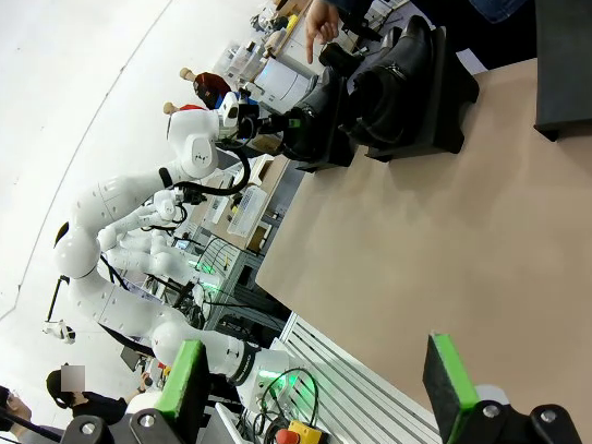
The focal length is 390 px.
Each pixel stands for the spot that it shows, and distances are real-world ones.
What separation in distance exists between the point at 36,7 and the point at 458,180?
14.144ft

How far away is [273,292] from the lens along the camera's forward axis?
1.07 m

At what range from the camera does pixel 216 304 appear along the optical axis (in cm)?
199.3

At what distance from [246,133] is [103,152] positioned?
3.02 m

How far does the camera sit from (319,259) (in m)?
0.93

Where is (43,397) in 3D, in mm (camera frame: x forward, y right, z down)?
(2956, -2429, 1641)

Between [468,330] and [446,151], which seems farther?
[446,151]

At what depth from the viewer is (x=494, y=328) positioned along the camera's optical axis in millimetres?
429

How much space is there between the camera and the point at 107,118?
3440mm

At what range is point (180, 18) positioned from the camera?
3.58 m

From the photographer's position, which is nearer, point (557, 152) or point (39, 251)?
point (557, 152)

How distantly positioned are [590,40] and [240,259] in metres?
1.92

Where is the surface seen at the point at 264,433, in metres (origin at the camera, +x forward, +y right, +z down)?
(0.976, -0.089, 0.579)

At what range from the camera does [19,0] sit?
9.442 ft

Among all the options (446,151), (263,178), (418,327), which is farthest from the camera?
(263,178)

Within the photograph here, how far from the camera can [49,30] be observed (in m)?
3.07

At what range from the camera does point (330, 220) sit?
38.27 inches

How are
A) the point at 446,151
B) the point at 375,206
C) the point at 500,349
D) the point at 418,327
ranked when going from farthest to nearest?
1. the point at 375,206
2. the point at 446,151
3. the point at 418,327
4. the point at 500,349

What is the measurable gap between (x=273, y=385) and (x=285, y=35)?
11.161 feet

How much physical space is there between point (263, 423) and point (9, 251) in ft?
11.53

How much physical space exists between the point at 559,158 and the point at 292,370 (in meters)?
0.83

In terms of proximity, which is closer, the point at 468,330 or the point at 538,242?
the point at 538,242

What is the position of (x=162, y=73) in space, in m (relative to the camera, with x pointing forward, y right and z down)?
(3.603, -1.323, -1.484)
